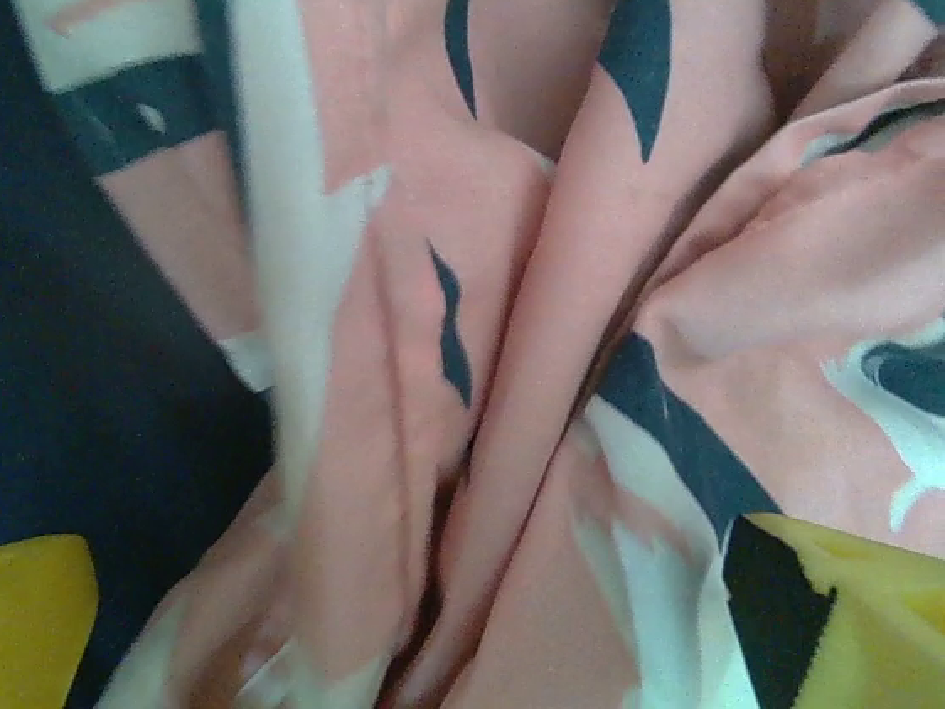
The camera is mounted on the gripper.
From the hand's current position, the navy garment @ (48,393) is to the left.
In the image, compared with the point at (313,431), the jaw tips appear lower.
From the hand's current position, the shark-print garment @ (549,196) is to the right.
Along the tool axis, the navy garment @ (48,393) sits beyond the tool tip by 0.036 metres.
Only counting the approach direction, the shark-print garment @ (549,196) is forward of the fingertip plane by 0.040 metres.
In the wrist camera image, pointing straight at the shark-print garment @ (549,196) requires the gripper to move up.
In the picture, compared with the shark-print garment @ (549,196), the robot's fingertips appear lower.
